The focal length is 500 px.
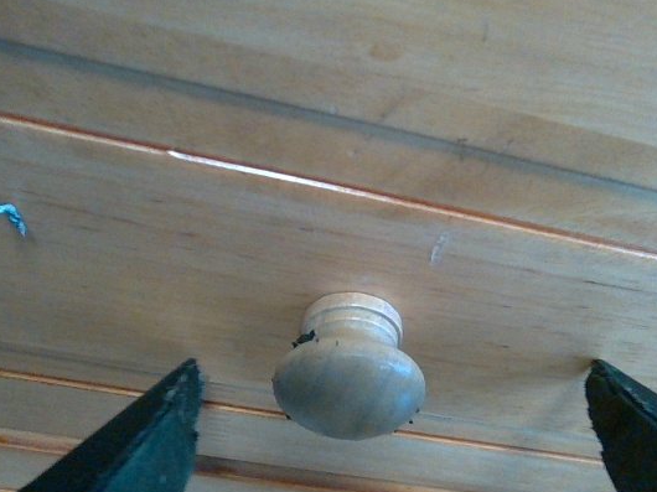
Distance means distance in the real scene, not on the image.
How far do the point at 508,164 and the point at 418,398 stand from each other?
0.040m

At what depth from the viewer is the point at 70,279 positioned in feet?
0.295

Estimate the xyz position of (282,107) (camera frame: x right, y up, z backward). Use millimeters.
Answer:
(-6, 18, -65)

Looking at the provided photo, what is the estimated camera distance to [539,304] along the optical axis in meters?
0.086

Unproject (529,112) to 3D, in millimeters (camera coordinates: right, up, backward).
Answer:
(26, 17, -62)

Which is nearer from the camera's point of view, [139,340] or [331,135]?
[331,135]

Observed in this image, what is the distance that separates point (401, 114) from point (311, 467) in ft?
0.361

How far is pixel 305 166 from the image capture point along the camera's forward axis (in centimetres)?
7.1

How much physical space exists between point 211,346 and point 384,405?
0.040m

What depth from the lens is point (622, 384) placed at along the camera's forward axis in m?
0.087

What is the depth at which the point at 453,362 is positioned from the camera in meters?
0.100

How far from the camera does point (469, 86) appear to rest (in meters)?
0.061

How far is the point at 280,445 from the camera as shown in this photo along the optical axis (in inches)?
5.11

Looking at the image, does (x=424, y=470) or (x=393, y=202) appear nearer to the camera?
(x=393, y=202)

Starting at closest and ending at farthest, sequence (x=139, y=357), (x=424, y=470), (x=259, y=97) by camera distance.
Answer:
(x=259, y=97)
(x=139, y=357)
(x=424, y=470)

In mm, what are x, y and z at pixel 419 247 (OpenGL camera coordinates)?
(15, 0, -79)

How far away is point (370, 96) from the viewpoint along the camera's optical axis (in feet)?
0.205

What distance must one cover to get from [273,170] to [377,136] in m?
0.016

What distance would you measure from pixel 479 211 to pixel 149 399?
2.41 inches

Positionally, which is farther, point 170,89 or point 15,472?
point 15,472

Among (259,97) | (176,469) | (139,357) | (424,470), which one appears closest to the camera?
(259,97)

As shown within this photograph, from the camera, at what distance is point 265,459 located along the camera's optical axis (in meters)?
0.136
